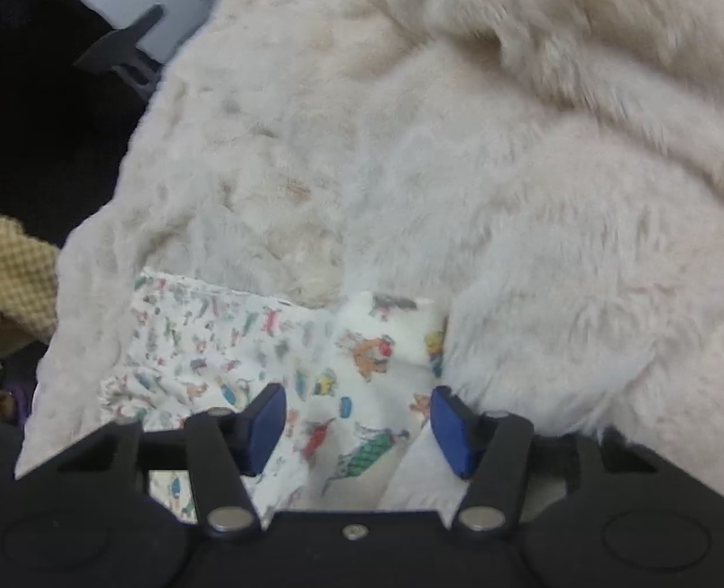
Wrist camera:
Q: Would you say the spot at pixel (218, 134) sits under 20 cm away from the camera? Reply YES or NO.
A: NO
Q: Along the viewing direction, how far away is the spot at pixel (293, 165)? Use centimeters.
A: 35.1
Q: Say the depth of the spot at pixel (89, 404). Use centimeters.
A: 41.4
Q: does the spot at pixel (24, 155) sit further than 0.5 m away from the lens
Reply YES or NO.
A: YES
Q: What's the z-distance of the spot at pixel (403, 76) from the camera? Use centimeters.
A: 22.2
